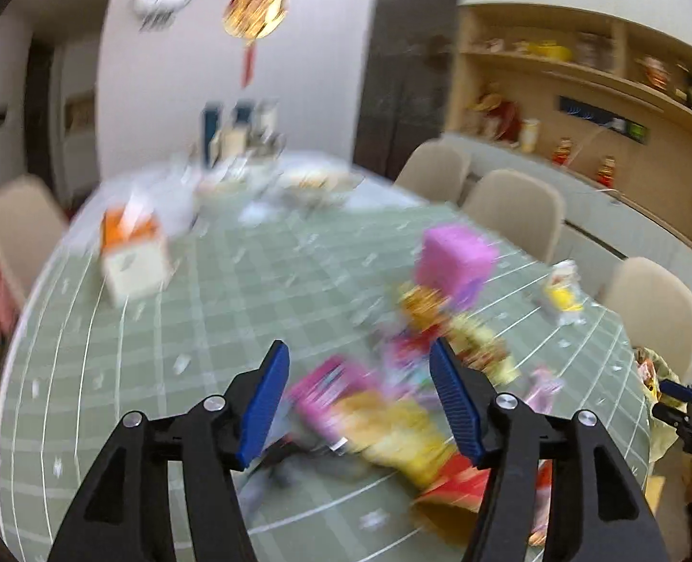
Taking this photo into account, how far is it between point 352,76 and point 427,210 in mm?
1671

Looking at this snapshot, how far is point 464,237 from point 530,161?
3.271 feet

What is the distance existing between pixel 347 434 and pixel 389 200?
613 millimetres

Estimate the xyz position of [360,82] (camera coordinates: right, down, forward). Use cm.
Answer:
(9.4, -142.0, 175.9)

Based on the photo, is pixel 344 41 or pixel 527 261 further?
pixel 344 41

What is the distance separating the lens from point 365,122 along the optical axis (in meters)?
1.848

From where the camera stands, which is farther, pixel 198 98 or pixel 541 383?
pixel 198 98

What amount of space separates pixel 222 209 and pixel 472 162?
1.193 metres

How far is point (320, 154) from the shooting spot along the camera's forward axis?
1.986 m

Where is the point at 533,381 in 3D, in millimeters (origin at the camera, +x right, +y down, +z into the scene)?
(208, 114, 267)

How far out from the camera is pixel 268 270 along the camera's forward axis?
1.288 ft

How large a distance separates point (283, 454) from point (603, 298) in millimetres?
1220

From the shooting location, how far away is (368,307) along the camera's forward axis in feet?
1.152

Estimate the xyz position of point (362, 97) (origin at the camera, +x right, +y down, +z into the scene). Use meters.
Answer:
(0.105, -1.302, 1.800)

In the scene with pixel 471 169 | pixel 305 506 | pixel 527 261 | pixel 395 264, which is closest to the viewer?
pixel 305 506

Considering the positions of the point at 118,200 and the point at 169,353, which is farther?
the point at 118,200

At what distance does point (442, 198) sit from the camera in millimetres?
1251

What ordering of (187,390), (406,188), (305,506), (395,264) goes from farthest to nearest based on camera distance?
(406,188) → (395,264) → (187,390) → (305,506)

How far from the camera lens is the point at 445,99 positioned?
1257 millimetres

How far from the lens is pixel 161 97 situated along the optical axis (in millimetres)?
1212

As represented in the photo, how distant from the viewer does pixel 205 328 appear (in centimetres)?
28.8

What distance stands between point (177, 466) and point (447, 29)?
1.852 m

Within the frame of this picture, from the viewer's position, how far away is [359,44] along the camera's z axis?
1.591 m
